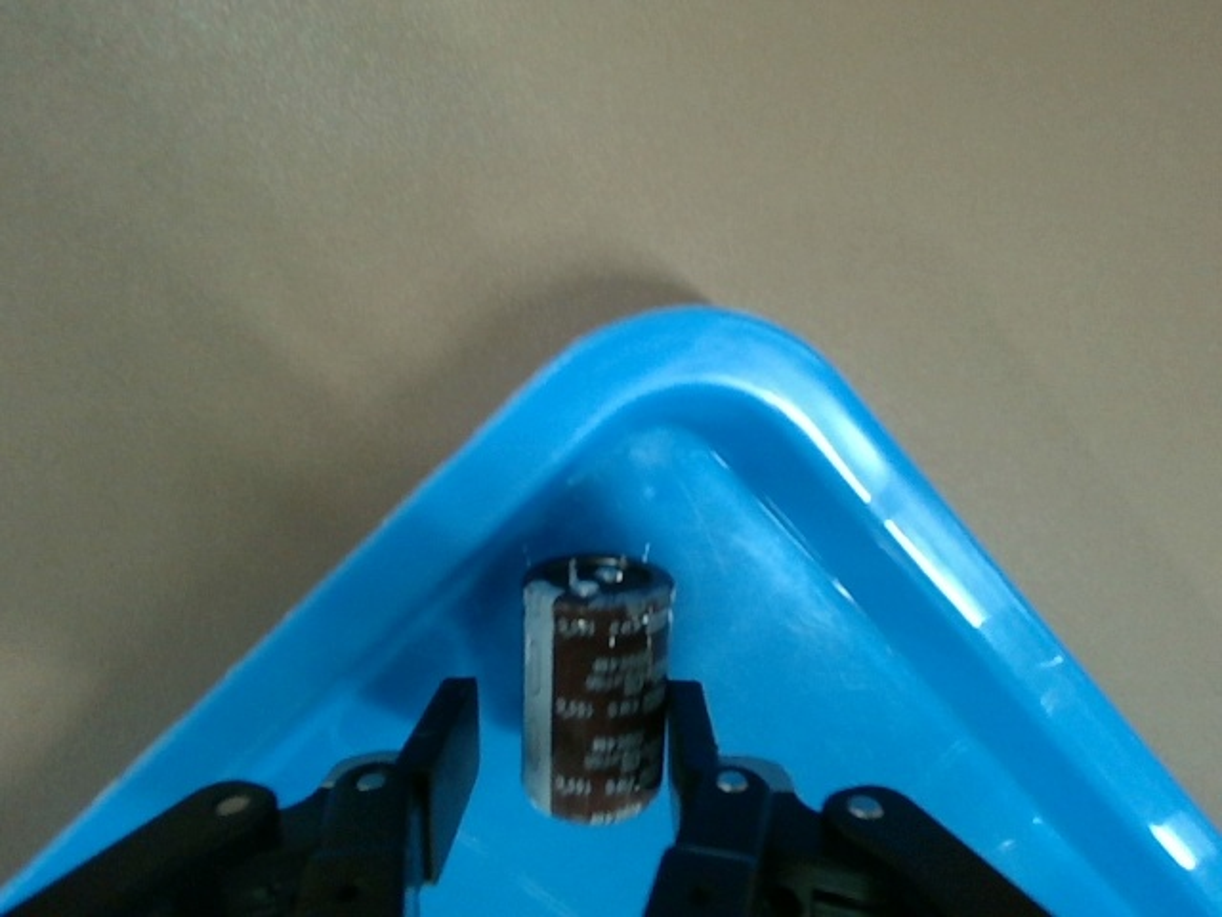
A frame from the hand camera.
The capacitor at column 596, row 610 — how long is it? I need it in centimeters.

Maybe 5.0 cm.

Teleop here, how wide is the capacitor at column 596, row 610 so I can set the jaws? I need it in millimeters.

Looks like 26 mm.

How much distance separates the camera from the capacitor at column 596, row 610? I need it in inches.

About 5.2 in.

